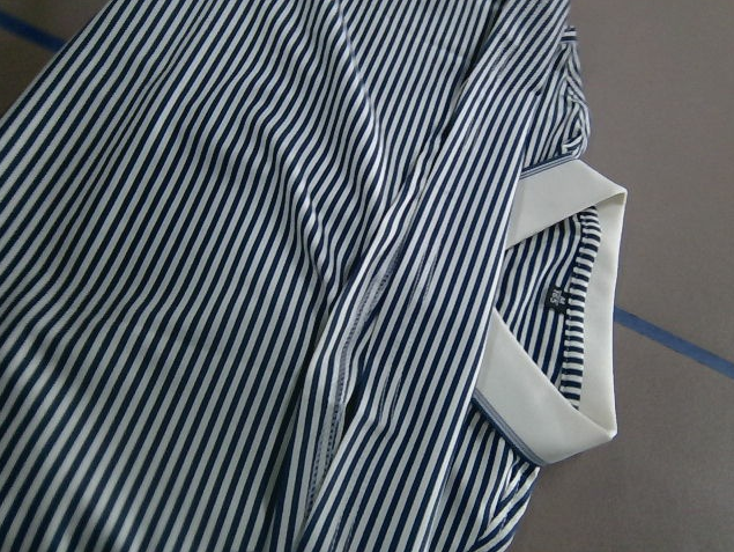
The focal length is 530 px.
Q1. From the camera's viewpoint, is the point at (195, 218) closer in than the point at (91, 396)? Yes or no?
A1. no

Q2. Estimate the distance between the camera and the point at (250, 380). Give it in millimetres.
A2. approximately 252mm

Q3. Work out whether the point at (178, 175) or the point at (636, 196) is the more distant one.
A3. the point at (636, 196)

